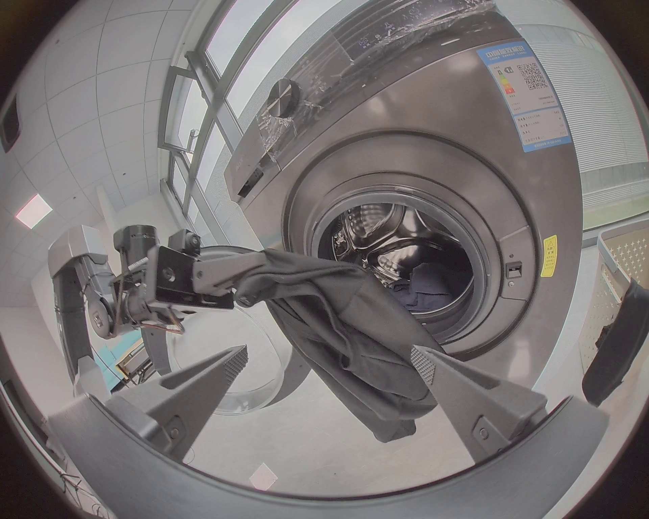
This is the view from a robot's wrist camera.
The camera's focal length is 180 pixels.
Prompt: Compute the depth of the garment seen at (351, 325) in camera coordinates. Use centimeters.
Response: 15.4 centimetres

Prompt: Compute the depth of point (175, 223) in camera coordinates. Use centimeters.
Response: 290.3 centimetres

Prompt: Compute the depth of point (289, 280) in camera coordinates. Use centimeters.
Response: 13.8 centimetres

